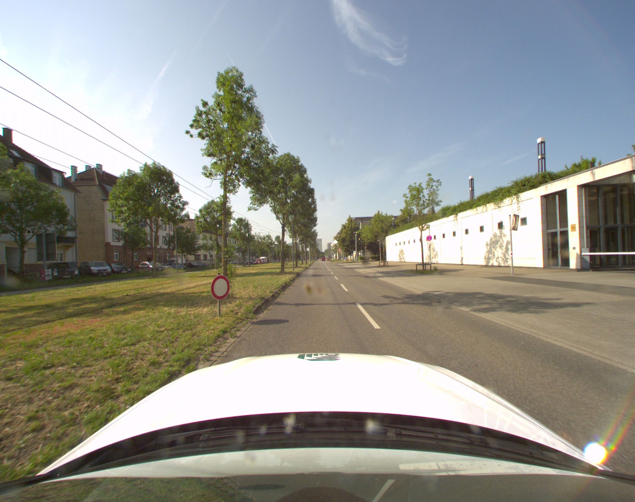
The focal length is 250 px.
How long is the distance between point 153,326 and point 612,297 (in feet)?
39.7

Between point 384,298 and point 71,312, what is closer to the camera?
point 71,312

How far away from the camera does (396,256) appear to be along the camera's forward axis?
1992 inches

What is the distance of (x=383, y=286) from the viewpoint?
510 inches

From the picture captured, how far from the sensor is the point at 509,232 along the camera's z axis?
67.2 ft

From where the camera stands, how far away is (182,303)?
7.70 metres

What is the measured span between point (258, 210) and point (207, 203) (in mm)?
17191

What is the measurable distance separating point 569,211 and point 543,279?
6.66 m

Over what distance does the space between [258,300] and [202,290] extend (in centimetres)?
452

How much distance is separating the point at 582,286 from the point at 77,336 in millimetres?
15159

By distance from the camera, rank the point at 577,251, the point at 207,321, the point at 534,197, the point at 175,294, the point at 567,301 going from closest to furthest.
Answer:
the point at 207,321 → the point at 567,301 → the point at 175,294 → the point at 577,251 → the point at 534,197

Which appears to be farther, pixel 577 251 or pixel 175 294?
pixel 577 251

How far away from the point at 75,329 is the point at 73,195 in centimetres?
4432

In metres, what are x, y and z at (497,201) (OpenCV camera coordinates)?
(15.00, -4.04, 21.45)

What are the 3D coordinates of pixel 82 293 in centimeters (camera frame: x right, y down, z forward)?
(-1068, 193, 1143)

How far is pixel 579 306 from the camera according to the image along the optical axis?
22.0ft

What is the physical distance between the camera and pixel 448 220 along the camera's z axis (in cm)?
2995

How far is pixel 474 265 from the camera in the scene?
2493cm

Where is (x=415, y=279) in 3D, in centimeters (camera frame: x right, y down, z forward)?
(607, 174, 1580)

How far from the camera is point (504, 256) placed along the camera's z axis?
21.1m

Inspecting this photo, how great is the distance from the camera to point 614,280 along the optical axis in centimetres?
1049

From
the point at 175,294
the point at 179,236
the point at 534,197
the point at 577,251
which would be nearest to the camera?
the point at 175,294
